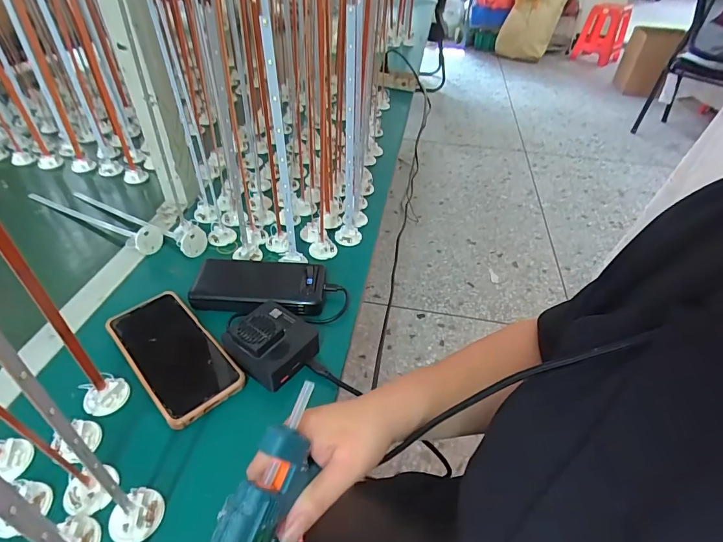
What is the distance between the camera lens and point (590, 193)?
6.988 feet

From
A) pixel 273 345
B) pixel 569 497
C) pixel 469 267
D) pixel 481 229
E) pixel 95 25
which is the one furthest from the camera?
pixel 481 229

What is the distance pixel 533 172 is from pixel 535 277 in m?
0.92

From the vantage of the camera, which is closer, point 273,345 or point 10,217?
point 273,345

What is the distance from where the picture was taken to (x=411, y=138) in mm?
2408

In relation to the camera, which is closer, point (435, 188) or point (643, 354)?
point (643, 354)

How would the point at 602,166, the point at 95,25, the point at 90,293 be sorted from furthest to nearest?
1. the point at 602,166
2. the point at 95,25
3. the point at 90,293

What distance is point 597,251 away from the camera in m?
1.74

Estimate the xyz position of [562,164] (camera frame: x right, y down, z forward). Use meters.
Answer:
(1.160, -0.611, 2.365)

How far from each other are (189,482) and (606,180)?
247.0 cm

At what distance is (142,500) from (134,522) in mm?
16

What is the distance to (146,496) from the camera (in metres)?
0.33

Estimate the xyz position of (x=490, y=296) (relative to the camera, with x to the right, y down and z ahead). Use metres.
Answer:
(0.483, 0.096, 1.540)

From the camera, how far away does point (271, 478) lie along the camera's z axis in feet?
0.94

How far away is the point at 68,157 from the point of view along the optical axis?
75.2 cm

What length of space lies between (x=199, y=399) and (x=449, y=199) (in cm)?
181.9

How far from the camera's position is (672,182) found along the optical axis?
0.89 m

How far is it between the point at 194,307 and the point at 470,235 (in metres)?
1.53

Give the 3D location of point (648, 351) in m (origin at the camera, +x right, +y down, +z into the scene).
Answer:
(0.144, 0.041, 0.206)

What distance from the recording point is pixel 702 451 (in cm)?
16.5

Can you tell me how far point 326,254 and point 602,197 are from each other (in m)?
2.03

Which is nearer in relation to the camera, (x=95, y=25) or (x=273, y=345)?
(x=273, y=345)

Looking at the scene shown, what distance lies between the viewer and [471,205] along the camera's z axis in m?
2.00
